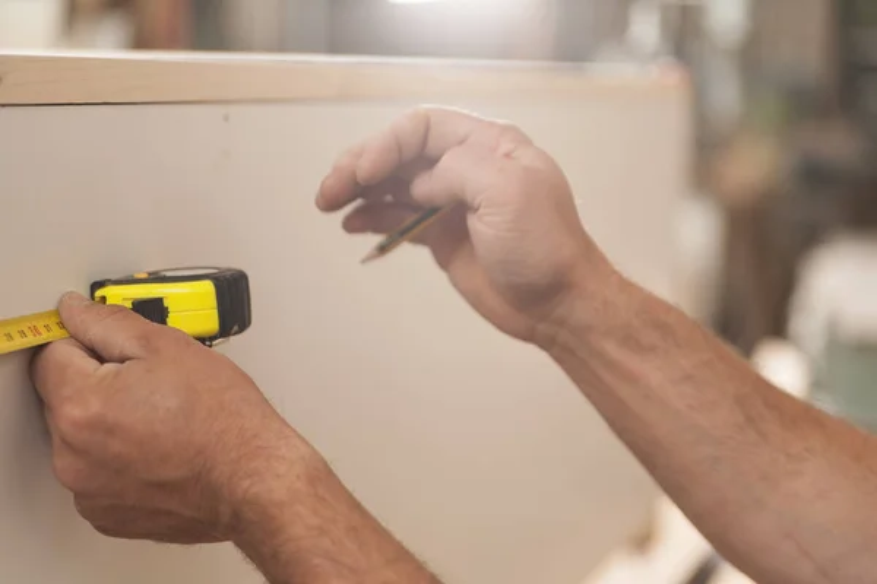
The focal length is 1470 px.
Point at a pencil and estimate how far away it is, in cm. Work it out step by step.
Location: (405, 232)
Edge pixels: (361, 262), (450, 206)
Size in pixels = √((450 - 361)² + (262 - 206)²) = 105 px
True size ≈ 5.5 cm
Distance from the camera = focal length · true size / size in pixels = 1470 · 5.5 / 105 = 77.0 cm
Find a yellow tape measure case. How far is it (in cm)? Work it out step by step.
Location: (186, 300)
Edge pixels: (91, 288), (250, 308)
Size in pixels = √((250 - 91)² + (308 - 288)²) = 160 px
True size ≈ 6.7 cm
Distance from the camera = focal length · true size / size in pixels = 1470 · 6.7 / 160 = 61.6 cm
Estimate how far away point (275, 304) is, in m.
0.719
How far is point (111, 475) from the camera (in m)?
0.589
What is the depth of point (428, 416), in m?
0.850
